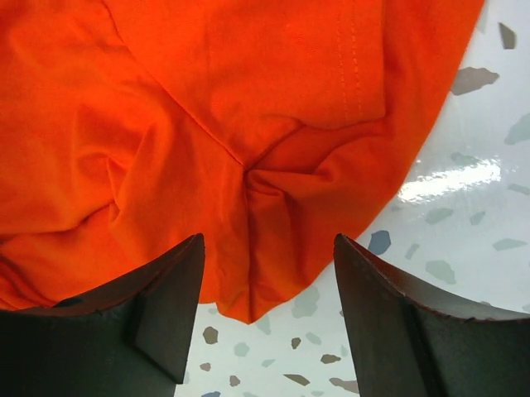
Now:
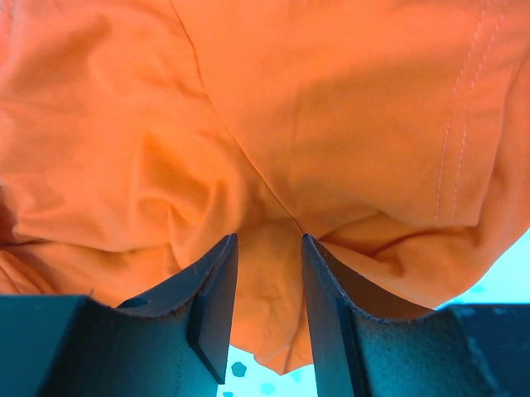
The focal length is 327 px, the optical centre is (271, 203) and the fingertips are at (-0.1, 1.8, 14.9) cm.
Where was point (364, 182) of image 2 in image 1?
[279, 96]
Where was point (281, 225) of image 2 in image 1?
[213, 156]
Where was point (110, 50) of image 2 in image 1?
[29, 26]
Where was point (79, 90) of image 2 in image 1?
[9, 73]
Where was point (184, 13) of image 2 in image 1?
out of view
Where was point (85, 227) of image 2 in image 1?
[40, 213]
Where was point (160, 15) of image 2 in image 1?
out of view
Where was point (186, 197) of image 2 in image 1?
[122, 150]
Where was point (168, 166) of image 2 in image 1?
[102, 125]
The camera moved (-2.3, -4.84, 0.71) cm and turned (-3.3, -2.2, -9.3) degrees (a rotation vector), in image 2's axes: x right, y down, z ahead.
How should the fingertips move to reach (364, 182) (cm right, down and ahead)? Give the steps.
In image 1: (279, 96)
Lens distortion: small
Corrected for the turn = (279, 96) rotated by (3.3, 2.2, 9.3) degrees = (311, 78)
Shift in y = 78 − 182 = -104 px
Pixels from centre = 78 − 203 = -125 px
Depth = (focal length × move down − pixels from centre × move ahead) ÷ shift = (327 × (-4.84) − (-125) × 0.71) ÷ (-104) = (-1582.68 − (-88.75)) ÷ (-104) = -1493.93 ÷ (-104) = 14.4 cm
Right of the camera = (x − centre x) × depth ÷ focal length = (364 − 271) × 14.4 ÷ 327 = 4.1 cm
Down from the camera = (y − centre y) × depth ÷ focal length = (182 − 203) × 14.4 ÷ 327 = -0.9 cm
From the fingertips = (right, down, depth) − fingertips = (4.1, -0.9, 14.4) − (-0.1, 1.8, 14.9) = (4.2, -2.7, -0.5) cm
Is that point where the fingertips would close? no
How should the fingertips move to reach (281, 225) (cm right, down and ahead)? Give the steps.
In image 1: (213, 156)
Lens distortion: small
Corrected for the turn = (213, 156) rotated by (3.3, 2.2, 9.3) degrees = (235, 129)
Shift in y = 129 − 225 = -96 px
Pixels from centre = 129 − 203 = -74 px
Depth = (focal length × move down − pixels from centre × move ahead) ÷ shift = (327 × (-4.84) − (-74) × 0.71) ÷ (-96) = (-1582.68 − (-52.54)) ÷ (-96) = -1530.14 ÷ (-96) = 15.9 cm
Right of the camera = (x − centre x) × depth ÷ focal length = (281 − 271) × 15.9 ÷ 327 = 0.5 cm
Down from the camera = (y − centre y) × depth ÷ focal length = (225 − 203) × 15.9 ÷ 327 = 1.1 cm
From the fingertips = (right, down, depth) − fingertips = (0.5, 1.1, 15.9) − (-0.1, 1.8, 14.9) = (0.6, -0.7, 1.0) cm
Is that point where the fingertips would close? maybe
